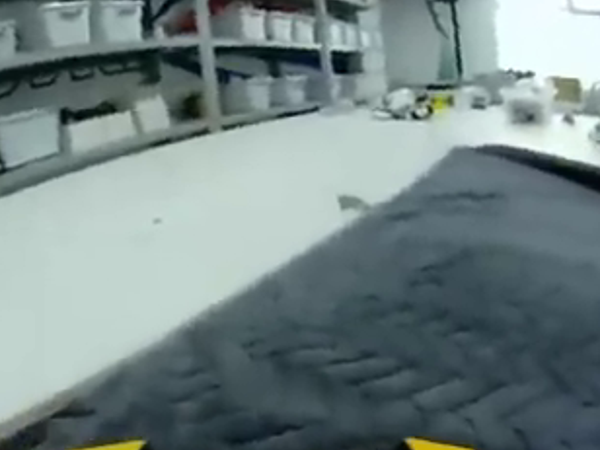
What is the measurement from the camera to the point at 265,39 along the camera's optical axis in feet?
9.76

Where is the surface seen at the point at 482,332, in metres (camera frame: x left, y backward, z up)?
(-0.085, -0.174, -0.047)

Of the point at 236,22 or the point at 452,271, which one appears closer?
the point at 452,271

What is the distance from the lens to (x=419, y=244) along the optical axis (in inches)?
10.57

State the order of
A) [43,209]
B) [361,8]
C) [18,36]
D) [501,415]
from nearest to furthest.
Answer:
[501,415]
[43,209]
[18,36]
[361,8]

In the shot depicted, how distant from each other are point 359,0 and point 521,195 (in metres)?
4.62

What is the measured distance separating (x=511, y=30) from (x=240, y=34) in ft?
12.39

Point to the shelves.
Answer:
(123, 51)

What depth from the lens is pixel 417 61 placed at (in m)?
5.18

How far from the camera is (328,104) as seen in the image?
370.7 cm

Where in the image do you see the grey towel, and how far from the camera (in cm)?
(493, 324), 17.7 cm

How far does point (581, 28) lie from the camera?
3.82 metres

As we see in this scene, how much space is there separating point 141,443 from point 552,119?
1372 millimetres

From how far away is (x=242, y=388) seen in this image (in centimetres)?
15.0

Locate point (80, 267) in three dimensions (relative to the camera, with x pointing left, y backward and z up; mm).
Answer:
(187, -317, -34)

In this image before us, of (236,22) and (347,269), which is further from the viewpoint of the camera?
(236,22)

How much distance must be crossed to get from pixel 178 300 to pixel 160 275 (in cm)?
4.5

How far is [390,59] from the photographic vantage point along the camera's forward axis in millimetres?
5367

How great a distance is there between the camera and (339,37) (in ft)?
12.84
